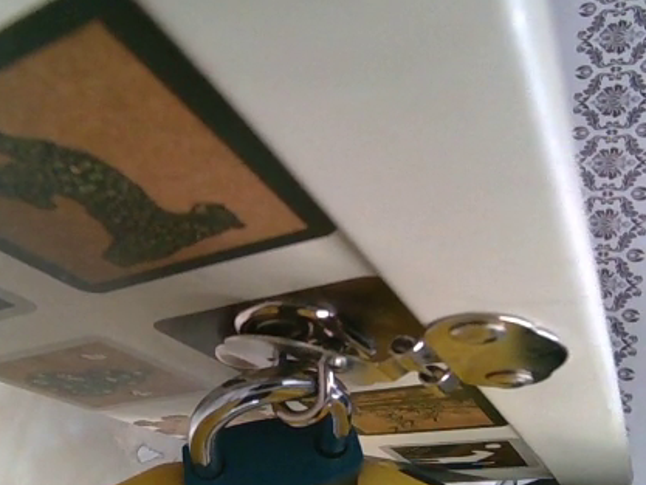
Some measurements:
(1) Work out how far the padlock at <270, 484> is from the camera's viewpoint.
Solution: About 8 centimetres from the camera.
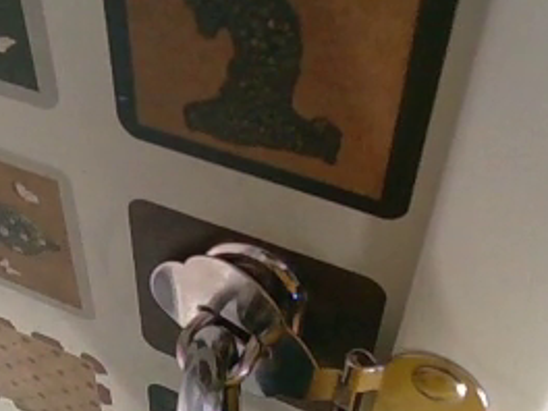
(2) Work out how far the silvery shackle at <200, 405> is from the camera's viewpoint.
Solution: About 8 centimetres from the camera.
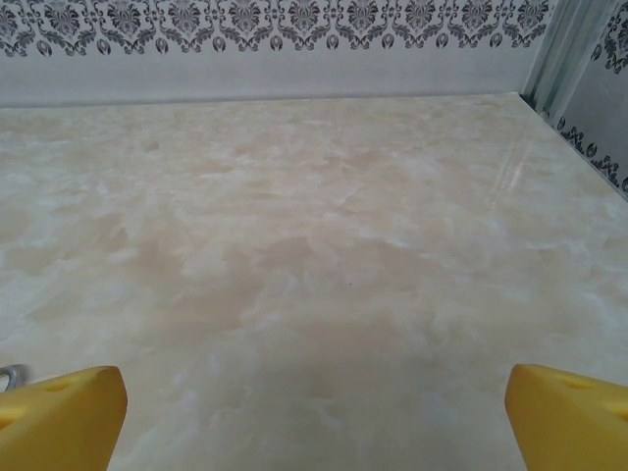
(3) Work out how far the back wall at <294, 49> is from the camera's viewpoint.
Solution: About 41 centimetres from the camera.
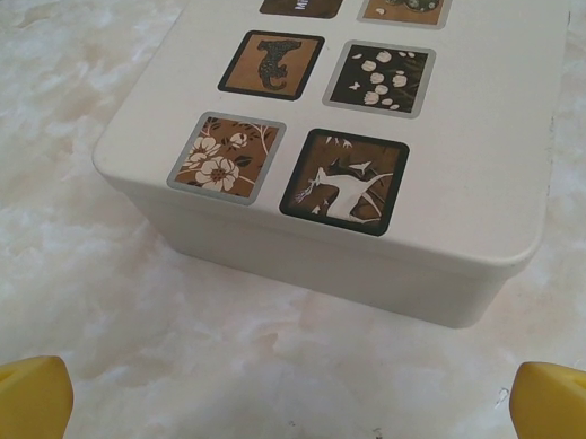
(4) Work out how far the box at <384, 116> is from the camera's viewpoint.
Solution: About 17 centimetres from the camera.
